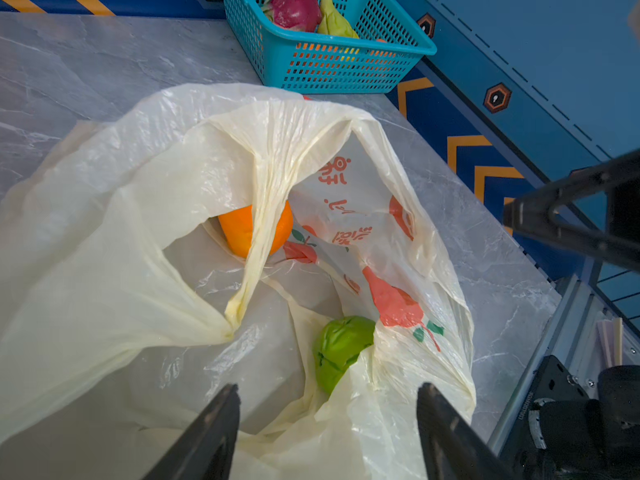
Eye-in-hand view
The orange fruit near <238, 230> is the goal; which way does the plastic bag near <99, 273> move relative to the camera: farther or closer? Farther.
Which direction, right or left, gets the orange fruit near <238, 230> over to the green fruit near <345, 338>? Right.
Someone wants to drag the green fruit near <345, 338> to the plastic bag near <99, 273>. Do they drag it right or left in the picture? Left.
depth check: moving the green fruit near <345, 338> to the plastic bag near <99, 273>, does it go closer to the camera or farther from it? Closer.
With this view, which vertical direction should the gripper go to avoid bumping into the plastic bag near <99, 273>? Down.
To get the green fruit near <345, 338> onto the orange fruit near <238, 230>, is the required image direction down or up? Up.
